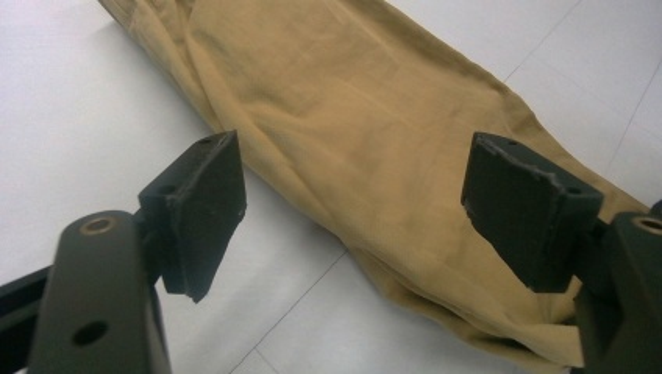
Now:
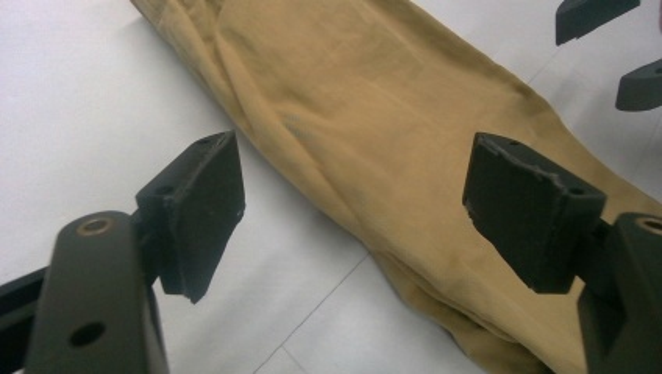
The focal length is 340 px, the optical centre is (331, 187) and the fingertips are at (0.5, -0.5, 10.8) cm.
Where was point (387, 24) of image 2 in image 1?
[362, 24]
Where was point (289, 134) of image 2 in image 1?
[262, 134]
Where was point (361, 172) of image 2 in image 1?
[334, 171]
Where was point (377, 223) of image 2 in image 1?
[351, 219]
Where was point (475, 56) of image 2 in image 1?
[450, 55]
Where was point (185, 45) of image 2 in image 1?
[155, 48]
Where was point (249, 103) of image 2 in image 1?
[221, 104]
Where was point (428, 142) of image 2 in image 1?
[402, 140]
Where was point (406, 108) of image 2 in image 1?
[381, 107]
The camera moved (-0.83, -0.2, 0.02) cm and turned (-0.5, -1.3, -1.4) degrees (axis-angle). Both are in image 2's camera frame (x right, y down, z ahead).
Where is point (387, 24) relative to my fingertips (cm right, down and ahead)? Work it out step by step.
In image 1: (362, 24)
Lens distortion: small
Without the rotation = (362, 24) rotated by (0.5, 1.3, 1.4) degrees = (374, 21)
Disparity in x = 374 - 387 = -13 px
Pixels from centre = 374 - 331 = 43 px
Depth = (focal length * move right - pixels from centre * move ahead) / disparity = (340 * (-0.83) - 43 * 0.02) / (-13) = (-282.2 - 0.86) / (-13) = -283.06 / (-13) = 21.8 cm
Right of the camera ~ 3.7 cm
Down from the camera ~ -10.6 cm
From the fingertips = (right, down, depth) - fingertips = (3.7, -10.6, 21.8) - (0.5, -0.5, 10.8) = (3.2, -10.1, 11.0) cm
If I closed now, would that point be between the fingertips? no
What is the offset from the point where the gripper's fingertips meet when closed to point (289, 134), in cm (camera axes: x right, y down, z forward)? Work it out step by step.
In image 1: (262, 134)
Lens distortion: small
Without the rotation = (262, 134) rotated by (0.5, 1.3, 1.4) degrees = (271, 130)
Disparity in x = 271 - 289 = -18 px
Pixels from centre = 271 - 331 = -60 px
Depth = (focal length * move right - pixels from centre * move ahead) / disparity = (340 * (-0.83) - (-60) * 0.02) / (-18) = (-282.2 - (-1.2)) / (-18) = -281 / (-18) = 15.6 cm
Right of the camera = (x - centre x) * depth / focal length = (289 - 331) * 15.6 / 340 = -1.9 cm
Down from the camera = (y - centre y) * depth / focal length = (134 - 187) * 15.6 / 340 = -2.4 cm
From the fingertips = (right, down, depth) - fingertips = (-1.9, -2.4, 15.6) - (0.5, -0.5, 10.8) = (-2.4, -1.9, 4.8) cm
If I closed now, would that point be between the fingertips? no
